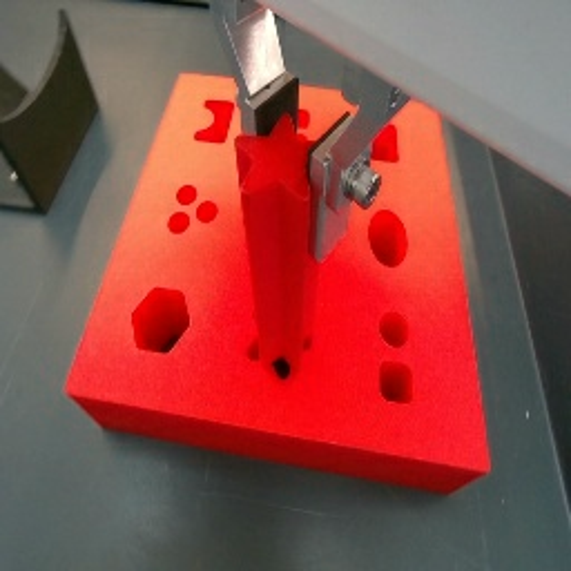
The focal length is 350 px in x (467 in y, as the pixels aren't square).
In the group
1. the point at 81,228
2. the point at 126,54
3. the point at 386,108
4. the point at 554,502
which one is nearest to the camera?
the point at 386,108

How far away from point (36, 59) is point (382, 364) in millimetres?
462

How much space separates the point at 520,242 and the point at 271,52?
260 mm

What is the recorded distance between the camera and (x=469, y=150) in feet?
1.14

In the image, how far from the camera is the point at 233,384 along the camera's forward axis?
0.624 feet

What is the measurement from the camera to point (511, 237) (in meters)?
0.30

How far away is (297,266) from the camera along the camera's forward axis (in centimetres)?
13.9

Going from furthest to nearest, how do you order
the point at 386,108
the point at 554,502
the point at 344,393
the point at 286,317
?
1. the point at 554,502
2. the point at 344,393
3. the point at 286,317
4. the point at 386,108

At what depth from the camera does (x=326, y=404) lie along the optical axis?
7.35 inches

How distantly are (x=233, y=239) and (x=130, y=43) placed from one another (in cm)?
31.0

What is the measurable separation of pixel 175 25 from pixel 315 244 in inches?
16.00

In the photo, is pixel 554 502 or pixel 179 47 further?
pixel 179 47

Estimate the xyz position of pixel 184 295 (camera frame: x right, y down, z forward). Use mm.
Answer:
(-58, 5, 214)

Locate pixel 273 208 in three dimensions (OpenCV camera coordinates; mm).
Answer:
(-2, -21, 125)

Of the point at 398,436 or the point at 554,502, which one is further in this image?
the point at 554,502

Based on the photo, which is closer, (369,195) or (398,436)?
(369,195)

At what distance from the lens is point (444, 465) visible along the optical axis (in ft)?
0.57

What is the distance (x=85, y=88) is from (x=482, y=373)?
401 millimetres

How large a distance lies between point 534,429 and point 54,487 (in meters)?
0.31

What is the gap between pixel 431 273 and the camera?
0.732 ft

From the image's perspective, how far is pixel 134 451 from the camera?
0.22 m

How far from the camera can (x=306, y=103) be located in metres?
0.29

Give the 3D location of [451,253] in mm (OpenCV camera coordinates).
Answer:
(115, -16, 231)
